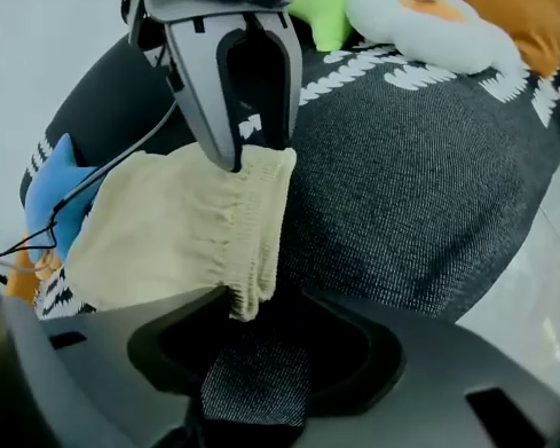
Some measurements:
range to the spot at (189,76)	6.1 cm
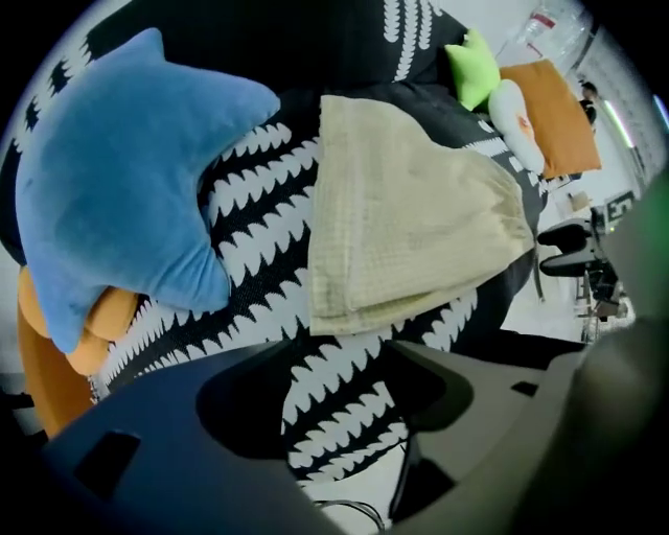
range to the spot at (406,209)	14.4 cm
